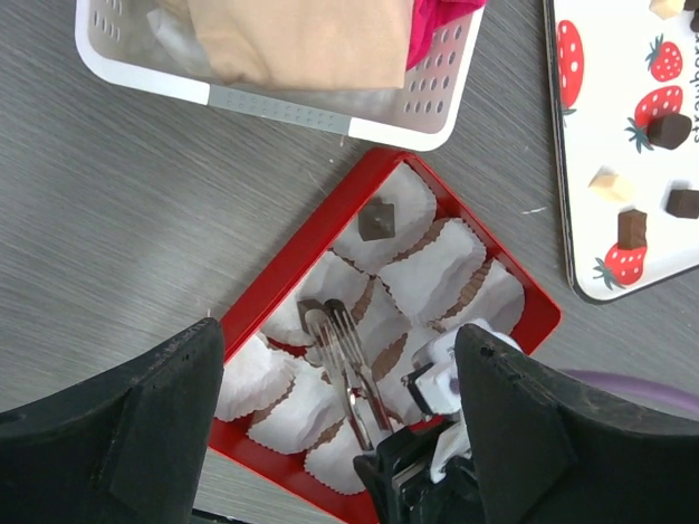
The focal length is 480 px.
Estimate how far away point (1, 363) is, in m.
0.341
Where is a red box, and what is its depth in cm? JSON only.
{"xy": [278, 468], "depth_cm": 39.0}
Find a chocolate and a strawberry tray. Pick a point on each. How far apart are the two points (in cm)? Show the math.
Chocolate: at (670, 129), depth ≈ 41.9 cm
Strawberry tray: at (676, 99), depth ≈ 43.0 cm
Gap across the image ≈ 3.2 cm
Depth gap = 43.0 − 41.9 = 1.1 cm
Distance = √(gap across the image² + depth gap²) = √(3.2² + 1.1²) = 3.4 cm
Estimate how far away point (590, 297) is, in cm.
45.0
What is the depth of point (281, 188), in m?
0.360
